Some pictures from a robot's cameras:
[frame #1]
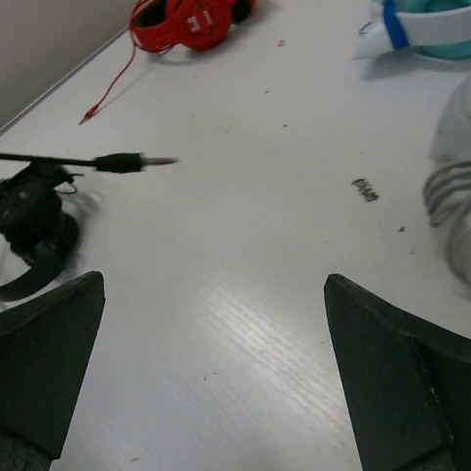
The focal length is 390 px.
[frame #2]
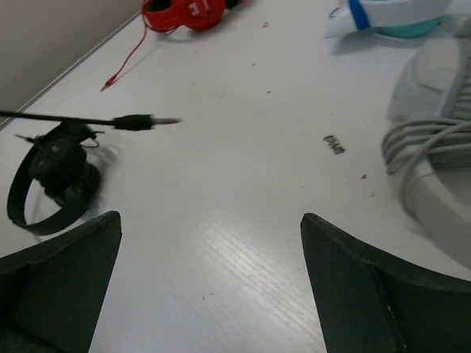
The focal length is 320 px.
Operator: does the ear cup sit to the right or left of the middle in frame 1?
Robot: right
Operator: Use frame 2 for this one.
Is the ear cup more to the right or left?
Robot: right
